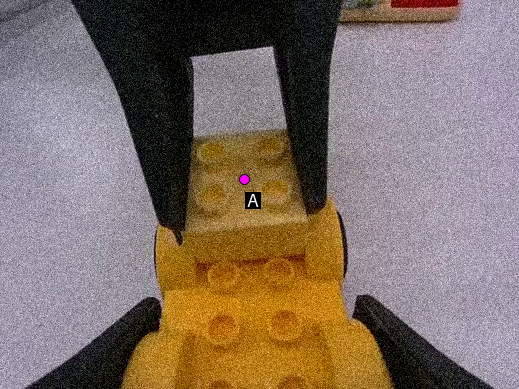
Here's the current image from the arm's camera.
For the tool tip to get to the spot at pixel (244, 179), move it 0.5 cm to the left, 3.7 cm up and 1.6 cm forward.
